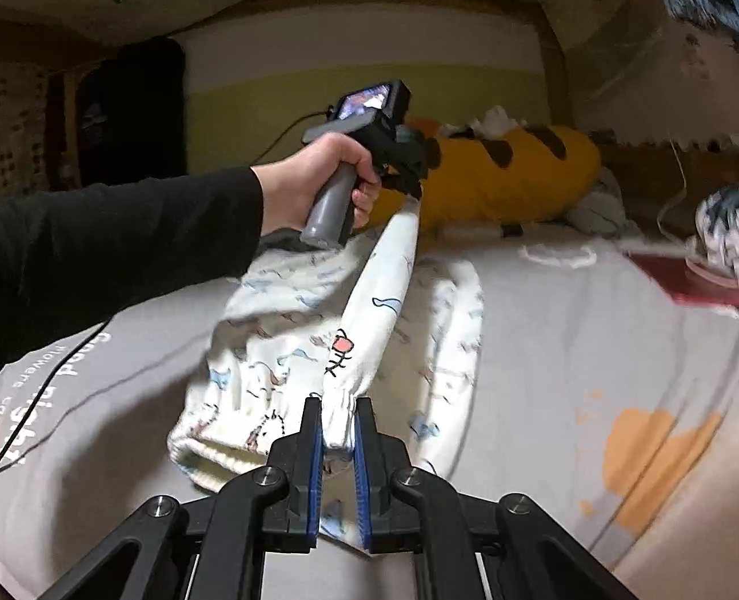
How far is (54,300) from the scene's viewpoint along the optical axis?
0.435 ft

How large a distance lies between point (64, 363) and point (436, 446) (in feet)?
1.25

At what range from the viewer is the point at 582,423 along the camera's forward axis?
0.612 ft

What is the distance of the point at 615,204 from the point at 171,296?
952 mm

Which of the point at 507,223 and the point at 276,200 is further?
the point at 507,223

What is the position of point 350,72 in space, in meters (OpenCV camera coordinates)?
(-0.051, -0.835, 1.094)

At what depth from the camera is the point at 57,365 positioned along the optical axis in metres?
0.26

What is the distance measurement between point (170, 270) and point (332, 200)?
0.13 metres

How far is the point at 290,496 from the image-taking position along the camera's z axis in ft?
0.23

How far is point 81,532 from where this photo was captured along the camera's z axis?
11.4 cm

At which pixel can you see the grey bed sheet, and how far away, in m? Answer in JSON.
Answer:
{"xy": [564, 332], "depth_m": 0.280}

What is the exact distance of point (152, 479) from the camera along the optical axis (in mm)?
159

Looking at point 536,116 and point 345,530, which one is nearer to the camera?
point 345,530

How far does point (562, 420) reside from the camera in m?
0.19

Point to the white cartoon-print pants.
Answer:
[280,343]

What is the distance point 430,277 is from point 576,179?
0.59 metres

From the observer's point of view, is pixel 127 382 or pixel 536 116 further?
pixel 536 116

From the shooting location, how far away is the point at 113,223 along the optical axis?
0.15 m

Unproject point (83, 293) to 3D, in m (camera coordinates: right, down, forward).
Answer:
(-0.156, -0.006, 0.146)
